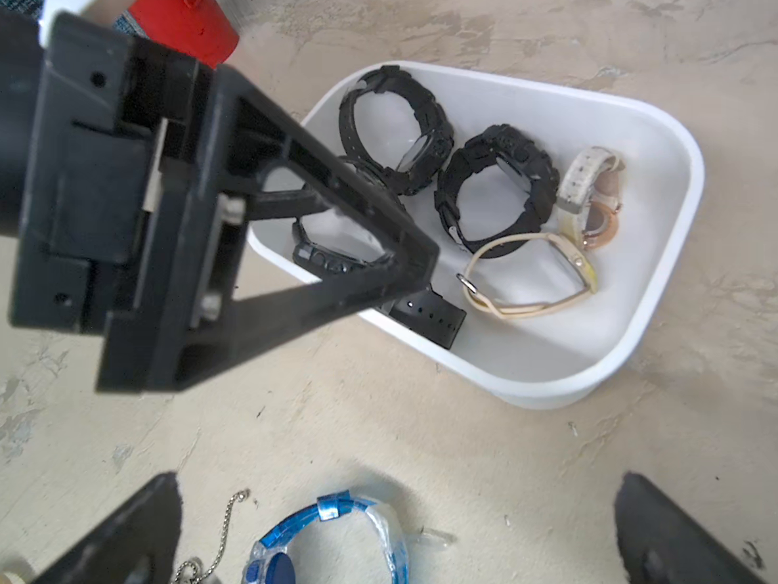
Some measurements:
<question>Is the straight-line separation between the blue watch at <268, 582> and the gripper's fingertips more than 90 millimetres? Return a boolean.</question>
<answer>true</answer>
<question>Horizontally in the photo, is the path from the blue watch at <268, 582> to the small white-strapped watch at <587, 199> to the right or to the left?</question>
<answer>right</answer>
<question>To get the blue watch at <268, 582> to the small white-strapped watch at <587, 199>, which way does it have to go in the frame: down or up?</question>
<answer>up</answer>
